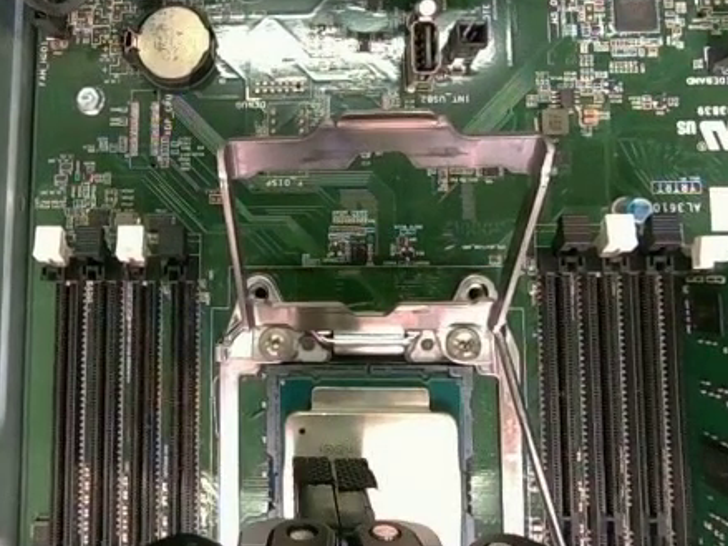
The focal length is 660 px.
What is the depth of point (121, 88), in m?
0.180
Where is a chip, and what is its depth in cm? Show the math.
Position in the image: (634, 5)
Edge pixels: (612, 10), (657, 10)
Apparent span = 657 − 612 = 45 px
True span ≈ 1.2 cm
Distance = focal length × true span ÷ apparent span = 660 × 1.2 ÷ 45 = 17.6 cm
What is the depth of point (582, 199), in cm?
16.9
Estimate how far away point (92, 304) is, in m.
0.170
